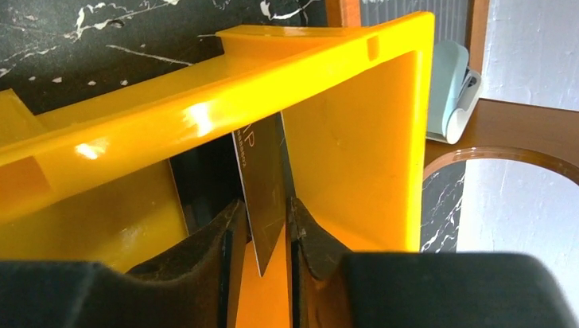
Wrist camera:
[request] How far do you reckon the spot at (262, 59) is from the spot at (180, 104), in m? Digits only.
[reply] 0.067
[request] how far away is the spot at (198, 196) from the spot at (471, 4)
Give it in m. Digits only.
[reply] 0.257
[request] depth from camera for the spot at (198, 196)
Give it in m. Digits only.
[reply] 0.158
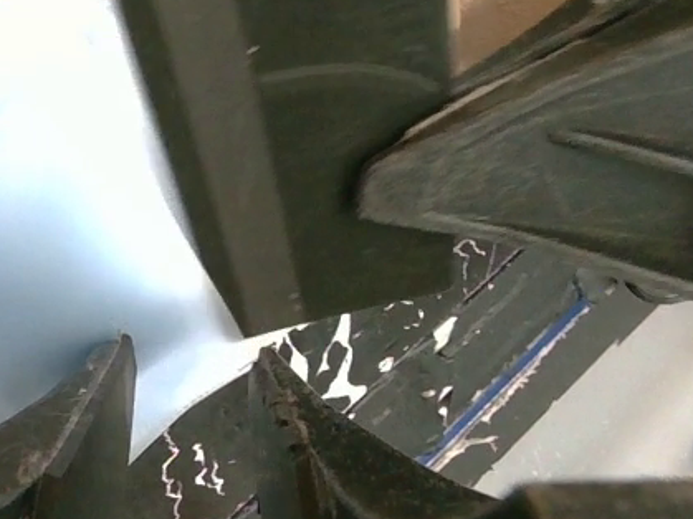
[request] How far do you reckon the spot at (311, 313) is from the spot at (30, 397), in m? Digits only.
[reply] 0.065
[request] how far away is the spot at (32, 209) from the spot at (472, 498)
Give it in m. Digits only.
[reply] 0.086
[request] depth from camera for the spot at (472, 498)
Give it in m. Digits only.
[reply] 0.076
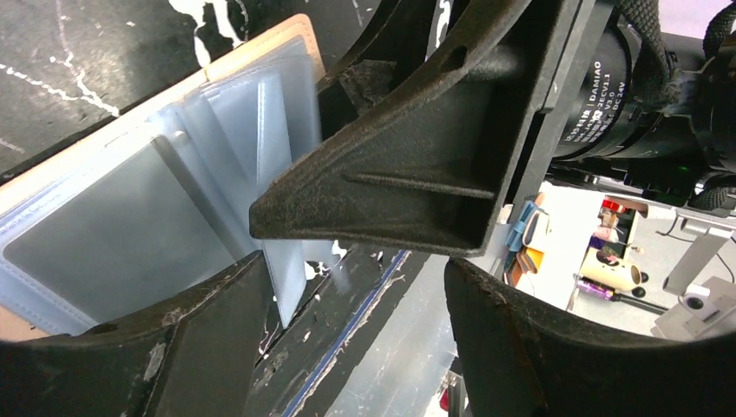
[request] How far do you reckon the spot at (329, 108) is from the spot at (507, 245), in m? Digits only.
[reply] 0.733
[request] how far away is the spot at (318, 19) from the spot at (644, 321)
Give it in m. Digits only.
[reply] 3.300
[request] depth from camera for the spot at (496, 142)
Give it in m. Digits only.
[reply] 0.118
